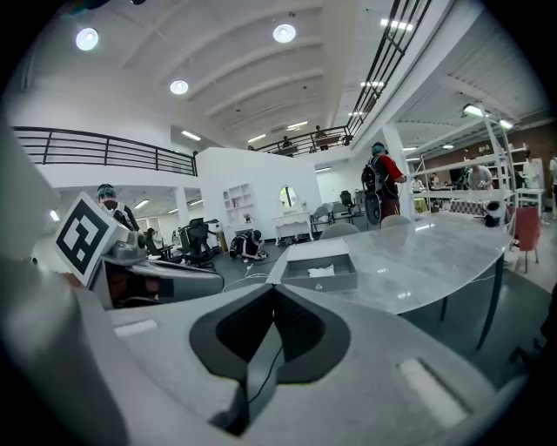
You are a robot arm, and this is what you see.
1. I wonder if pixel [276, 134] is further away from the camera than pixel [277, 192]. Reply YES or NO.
YES
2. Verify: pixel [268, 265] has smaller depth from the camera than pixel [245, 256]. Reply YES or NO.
YES
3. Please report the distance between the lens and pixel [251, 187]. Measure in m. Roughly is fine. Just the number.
3.8
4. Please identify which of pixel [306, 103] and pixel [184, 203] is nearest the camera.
pixel [184, 203]
